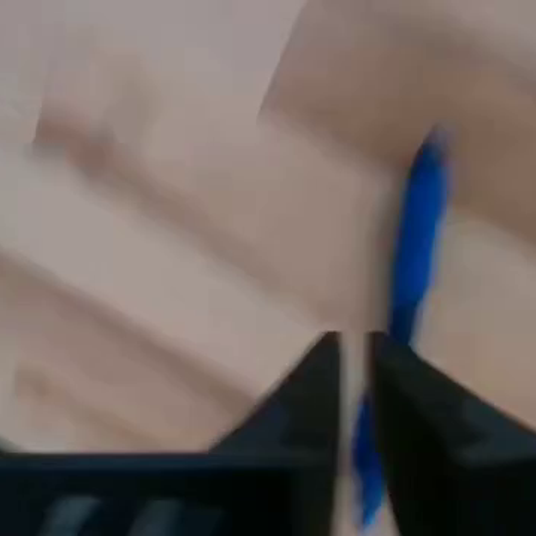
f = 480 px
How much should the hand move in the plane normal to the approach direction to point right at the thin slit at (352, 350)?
Move 0.2 cm to the right and 2.4 cm down.
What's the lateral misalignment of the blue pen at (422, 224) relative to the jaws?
Probably 2.0 cm to the right.
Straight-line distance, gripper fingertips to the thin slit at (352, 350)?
4.8 cm from the fingertips.
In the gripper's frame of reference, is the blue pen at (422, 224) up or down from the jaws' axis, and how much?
The gripper's vertical error to the blue pen at (422, 224), expressed in its own frame, is 2.1 cm up.
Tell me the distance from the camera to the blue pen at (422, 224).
It's roughly 13.3 cm from the lens.
